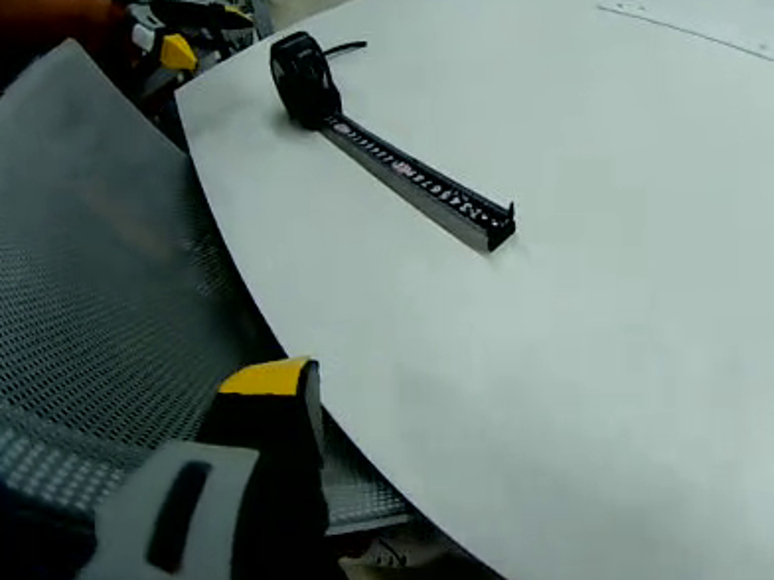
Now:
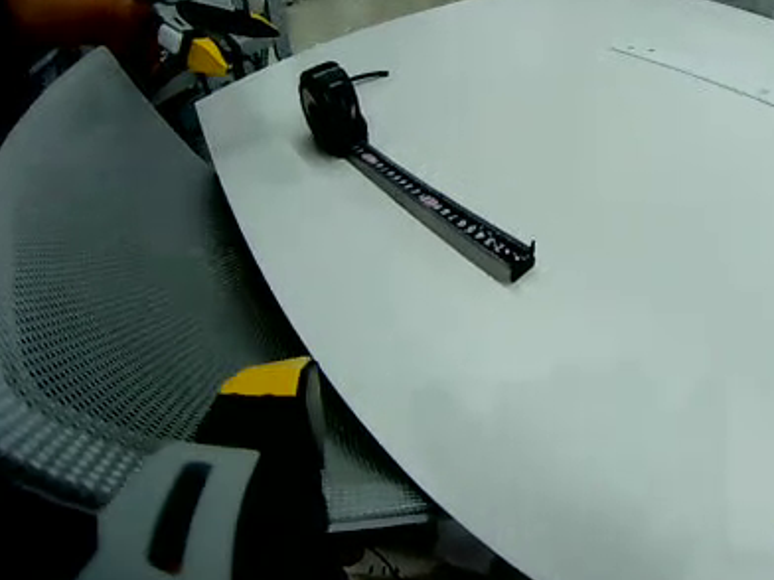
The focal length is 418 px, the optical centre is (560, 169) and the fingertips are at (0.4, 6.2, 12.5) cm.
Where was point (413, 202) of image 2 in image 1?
[386, 170]
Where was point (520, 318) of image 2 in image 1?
[500, 290]
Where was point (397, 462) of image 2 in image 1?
[372, 462]
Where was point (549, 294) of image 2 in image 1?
[531, 262]
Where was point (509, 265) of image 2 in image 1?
[486, 232]
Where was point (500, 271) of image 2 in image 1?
[477, 239]
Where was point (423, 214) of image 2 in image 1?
[396, 182]
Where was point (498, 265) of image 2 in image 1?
[475, 232]
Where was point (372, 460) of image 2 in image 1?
[349, 461]
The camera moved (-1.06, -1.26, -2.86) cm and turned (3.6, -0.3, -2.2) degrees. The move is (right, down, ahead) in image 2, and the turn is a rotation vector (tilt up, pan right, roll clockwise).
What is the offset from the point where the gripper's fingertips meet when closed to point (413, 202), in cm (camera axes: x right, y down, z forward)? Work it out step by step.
In image 1: (386, 170)
Lens distortion: too large to triangulate
Depth by eye ≈ 32.8 cm
Right of the camera ≈ -12.0 cm
Down from the camera ≈ 2.7 cm
From the fingertips = (right, down, depth) - fingertips = (-12.0, 2.7, 32.8) - (0.4, 6.2, 12.5) = (-12.4, -3.5, 20.3) cm
Between the fingers? no
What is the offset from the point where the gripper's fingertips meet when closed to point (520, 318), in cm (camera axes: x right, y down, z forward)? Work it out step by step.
In image 1: (500, 290)
Lens distortion: small
Corrected for the turn = (500, 290) rotated by (-3.6, 0.3, 2.2) degrees = (496, 316)
Disparity in x = 496 - 520 = -24 px
Pixels from centre = 496 - 560 = -64 px
Depth = (focal length · move right - pixels from centre · move ahead) / disparity = (418 · (-1.06) - (-64) · (-2.86)) / (-24) = (-443.08 - 183.04) / (-24) = -626.12 / (-24) = 26.1 cm
Right of the camera ≈ -2.6 cm
Down from the camera ≈ 9.8 cm
From the fingertips = (right, down, depth) - fingertips = (-2.6, 9.8, 26.1) - (0.4, 6.2, 12.5) = (-3.0, 3.6, 13.6) cm
Between the fingers? no
